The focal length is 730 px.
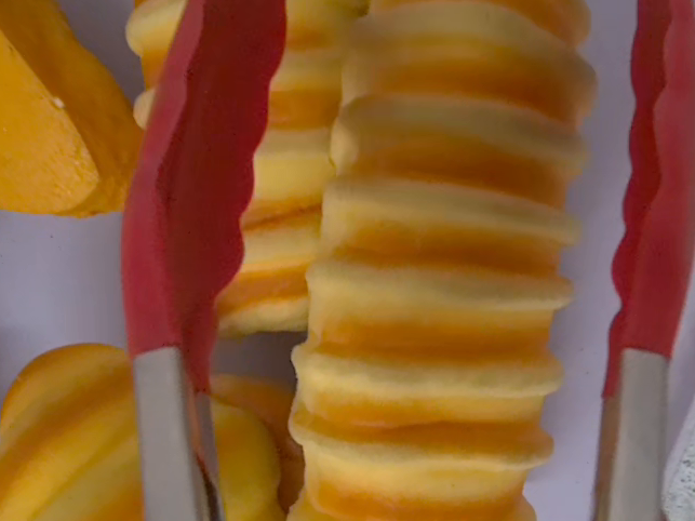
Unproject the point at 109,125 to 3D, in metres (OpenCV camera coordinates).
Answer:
(-0.061, -0.031, 0.204)

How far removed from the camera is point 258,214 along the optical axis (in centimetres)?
18.2

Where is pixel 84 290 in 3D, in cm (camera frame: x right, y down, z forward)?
(-8.1, 1.1, 23.5)

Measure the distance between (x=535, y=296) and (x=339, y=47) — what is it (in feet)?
0.237

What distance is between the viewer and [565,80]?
6.43 inches

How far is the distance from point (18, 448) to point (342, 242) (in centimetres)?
8.5

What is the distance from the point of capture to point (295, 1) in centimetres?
18.1

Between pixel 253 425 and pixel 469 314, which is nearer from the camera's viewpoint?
pixel 469 314

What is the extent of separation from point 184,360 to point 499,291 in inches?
3.04

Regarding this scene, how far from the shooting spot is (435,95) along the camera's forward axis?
155 mm

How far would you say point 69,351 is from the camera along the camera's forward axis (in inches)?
7.41

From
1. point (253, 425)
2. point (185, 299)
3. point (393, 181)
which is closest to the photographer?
point (185, 299)

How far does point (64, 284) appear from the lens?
0.778ft

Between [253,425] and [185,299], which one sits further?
[253,425]

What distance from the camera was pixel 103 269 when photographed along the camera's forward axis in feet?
0.767

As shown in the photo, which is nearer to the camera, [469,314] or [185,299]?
[185,299]

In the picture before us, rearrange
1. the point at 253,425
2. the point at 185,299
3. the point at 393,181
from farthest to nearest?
the point at 253,425
the point at 393,181
the point at 185,299

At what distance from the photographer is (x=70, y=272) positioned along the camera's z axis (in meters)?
0.237

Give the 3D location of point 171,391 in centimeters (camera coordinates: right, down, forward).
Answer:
(-2.3, 1.7, 9.8)

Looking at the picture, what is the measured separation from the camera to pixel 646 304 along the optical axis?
0.093m

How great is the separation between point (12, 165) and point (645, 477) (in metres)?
0.179

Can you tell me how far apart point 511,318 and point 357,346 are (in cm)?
3.5

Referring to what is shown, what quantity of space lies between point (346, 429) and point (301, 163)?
60mm
